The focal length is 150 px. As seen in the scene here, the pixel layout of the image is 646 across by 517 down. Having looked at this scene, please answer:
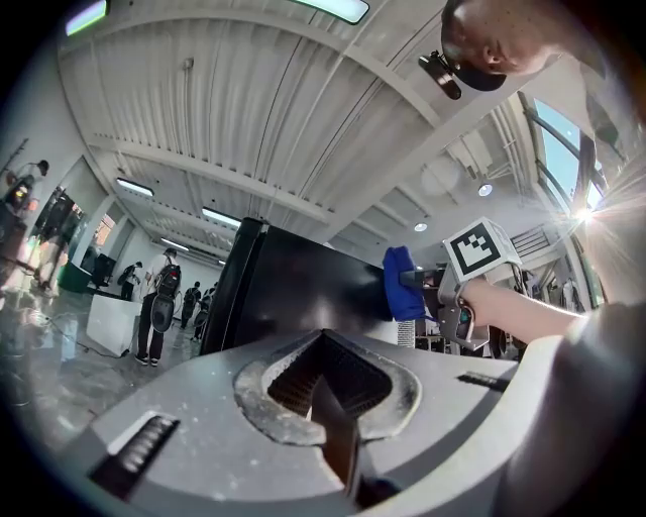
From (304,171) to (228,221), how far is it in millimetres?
1789

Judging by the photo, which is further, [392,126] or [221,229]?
[221,229]

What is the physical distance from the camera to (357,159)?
1688mm

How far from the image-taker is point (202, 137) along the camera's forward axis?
4.735 ft

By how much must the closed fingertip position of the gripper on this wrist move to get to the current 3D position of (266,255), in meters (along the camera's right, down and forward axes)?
(-0.084, -0.052, 0.096)

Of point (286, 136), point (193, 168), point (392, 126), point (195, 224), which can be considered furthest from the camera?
point (195, 224)

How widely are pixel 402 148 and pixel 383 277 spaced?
1.749m

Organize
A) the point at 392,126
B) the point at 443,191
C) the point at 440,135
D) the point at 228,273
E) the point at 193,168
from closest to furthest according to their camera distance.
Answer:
the point at 228,273
the point at 440,135
the point at 392,126
the point at 193,168
the point at 443,191

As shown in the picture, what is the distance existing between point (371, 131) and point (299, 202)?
1460mm

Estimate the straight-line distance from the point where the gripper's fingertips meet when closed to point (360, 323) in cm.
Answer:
15.6

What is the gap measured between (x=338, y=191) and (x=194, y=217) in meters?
3.657

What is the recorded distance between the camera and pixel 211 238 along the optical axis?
391.6cm

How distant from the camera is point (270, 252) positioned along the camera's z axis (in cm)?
20.9

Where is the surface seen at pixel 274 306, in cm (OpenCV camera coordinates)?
(-6.1, 6.6, 18.6)

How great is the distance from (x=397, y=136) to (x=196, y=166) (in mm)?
2769

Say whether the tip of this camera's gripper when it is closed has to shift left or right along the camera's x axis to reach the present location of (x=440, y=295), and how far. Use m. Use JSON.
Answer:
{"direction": "right", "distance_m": 0.154}

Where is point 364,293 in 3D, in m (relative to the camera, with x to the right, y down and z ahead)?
(0.079, 0.070, 0.268)

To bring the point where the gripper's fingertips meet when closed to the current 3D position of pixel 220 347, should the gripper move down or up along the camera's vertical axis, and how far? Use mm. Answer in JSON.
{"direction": "down", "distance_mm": 53}

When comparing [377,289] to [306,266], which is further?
[377,289]

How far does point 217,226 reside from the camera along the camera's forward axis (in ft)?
11.301

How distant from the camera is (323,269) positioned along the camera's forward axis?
0.244m

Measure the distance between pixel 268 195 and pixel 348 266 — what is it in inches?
90.67

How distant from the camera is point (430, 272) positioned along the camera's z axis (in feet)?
0.685

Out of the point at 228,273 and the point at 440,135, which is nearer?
the point at 228,273

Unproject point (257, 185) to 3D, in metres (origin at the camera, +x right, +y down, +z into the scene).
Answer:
(-0.977, -1.078, 2.126)

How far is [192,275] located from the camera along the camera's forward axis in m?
4.029

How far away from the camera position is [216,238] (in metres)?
3.899
